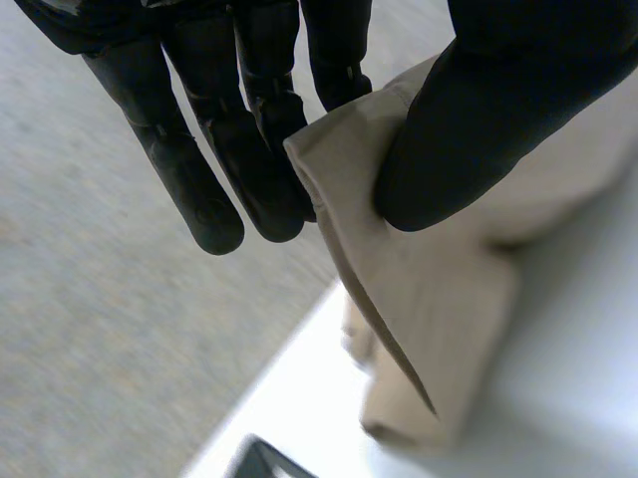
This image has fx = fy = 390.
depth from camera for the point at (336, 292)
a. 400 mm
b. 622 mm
b. 622 mm
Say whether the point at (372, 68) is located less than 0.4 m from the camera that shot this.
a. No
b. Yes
a. No
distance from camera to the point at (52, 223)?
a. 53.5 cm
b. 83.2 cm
a. 53.5 cm
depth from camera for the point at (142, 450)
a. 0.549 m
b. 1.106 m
a. 0.549 m
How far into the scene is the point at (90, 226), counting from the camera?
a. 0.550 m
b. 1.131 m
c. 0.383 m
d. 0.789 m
a. 0.550 m
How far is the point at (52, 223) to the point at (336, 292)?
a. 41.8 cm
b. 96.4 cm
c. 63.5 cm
a. 41.8 cm
